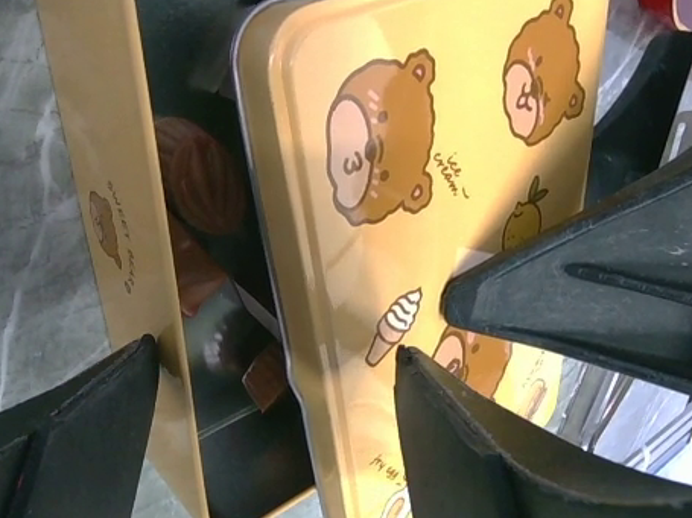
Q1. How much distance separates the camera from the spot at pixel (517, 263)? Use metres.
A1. 0.167

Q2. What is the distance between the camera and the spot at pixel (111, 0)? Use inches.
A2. 4.2

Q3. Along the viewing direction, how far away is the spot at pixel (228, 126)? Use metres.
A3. 0.175

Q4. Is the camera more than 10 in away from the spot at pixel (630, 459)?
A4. Yes.

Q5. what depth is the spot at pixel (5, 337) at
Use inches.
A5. 6.1

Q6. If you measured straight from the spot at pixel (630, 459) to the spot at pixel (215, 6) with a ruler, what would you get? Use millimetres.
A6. 670

